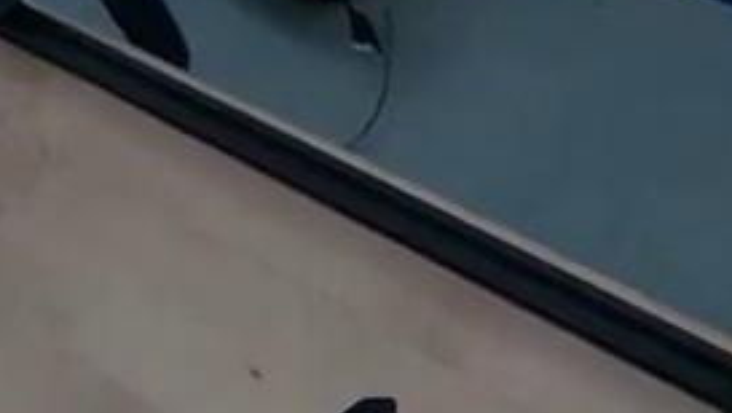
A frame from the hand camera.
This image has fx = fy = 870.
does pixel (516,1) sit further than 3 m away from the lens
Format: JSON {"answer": false}
